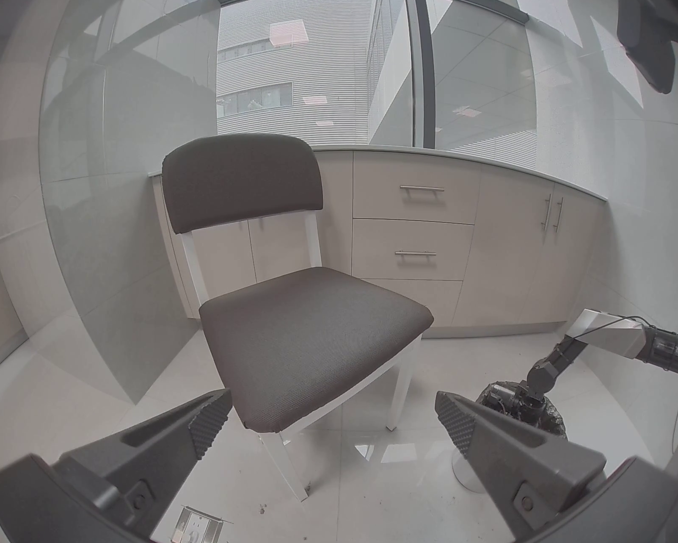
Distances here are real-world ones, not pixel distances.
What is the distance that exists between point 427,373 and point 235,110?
168.6 cm

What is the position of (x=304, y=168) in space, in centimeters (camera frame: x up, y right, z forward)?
(26.9, -8.9, 54.4)

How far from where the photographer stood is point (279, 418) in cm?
20.2

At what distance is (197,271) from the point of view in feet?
1.47

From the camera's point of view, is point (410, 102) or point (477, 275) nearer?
point (477, 275)

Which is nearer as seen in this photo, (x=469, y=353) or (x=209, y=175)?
(x=209, y=175)

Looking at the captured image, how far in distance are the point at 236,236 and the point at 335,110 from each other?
0.88m

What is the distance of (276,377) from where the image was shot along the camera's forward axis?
24.8 centimetres

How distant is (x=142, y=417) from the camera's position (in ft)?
1.65

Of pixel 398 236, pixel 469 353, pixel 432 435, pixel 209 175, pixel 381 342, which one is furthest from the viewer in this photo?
pixel 469 353

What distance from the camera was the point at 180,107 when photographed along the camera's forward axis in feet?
2.43

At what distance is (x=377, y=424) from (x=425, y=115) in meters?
1.35

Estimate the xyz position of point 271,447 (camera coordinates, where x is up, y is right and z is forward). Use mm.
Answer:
(-239, -91, 239)

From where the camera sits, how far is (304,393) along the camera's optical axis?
0.23 m

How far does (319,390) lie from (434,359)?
2.634 ft

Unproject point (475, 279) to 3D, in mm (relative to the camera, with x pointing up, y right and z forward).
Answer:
(-25, 550, 812)

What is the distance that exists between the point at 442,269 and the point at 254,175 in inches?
27.98

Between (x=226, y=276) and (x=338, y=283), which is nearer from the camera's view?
(x=338, y=283)

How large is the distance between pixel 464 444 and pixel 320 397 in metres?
0.21

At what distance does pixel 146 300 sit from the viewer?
0.67 m

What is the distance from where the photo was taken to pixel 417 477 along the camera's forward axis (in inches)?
16.78

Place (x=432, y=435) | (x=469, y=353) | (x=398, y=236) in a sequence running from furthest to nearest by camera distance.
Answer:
1. (x=469, y=353)
2. (x=398, y=236)
3. (x=432, y=435)

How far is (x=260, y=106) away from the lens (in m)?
1.05
